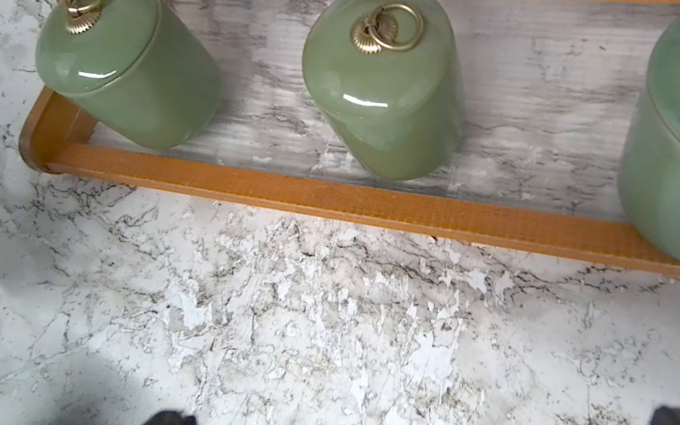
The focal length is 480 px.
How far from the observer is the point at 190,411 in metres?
0.300

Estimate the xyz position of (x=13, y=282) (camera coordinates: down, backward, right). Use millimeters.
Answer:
(42, -371, -218)

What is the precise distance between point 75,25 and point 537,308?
0.283m

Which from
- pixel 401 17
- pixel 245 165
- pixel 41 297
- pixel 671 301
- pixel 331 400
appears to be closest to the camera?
pixel 401 17

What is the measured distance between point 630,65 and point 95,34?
304 mm

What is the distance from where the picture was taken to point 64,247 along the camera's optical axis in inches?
14.41

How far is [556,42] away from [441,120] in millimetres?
118

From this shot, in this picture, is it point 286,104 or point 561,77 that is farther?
point 286,104

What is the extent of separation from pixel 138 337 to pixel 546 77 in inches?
11.62

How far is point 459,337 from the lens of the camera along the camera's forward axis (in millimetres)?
261

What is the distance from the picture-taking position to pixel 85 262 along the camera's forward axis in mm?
356

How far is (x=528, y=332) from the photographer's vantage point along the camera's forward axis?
250 mm

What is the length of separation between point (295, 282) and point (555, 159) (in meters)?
0.169

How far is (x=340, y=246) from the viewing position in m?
0.299

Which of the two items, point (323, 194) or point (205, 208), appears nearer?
point (323, 194)

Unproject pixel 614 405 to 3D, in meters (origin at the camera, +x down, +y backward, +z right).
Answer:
(0.088, -0.228, 0.135)

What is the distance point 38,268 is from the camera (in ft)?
1.205

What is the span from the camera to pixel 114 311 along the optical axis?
1.106 feet

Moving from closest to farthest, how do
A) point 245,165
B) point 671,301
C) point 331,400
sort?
1. point 671,301
2. point 331,400
3. point 245,165

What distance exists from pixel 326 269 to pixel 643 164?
0.181 metres

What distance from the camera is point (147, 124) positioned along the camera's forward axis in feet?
1.009

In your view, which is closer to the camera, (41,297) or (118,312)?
(118,312)

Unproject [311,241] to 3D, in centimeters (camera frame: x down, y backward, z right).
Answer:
(1.5, -30.6, -1.5)
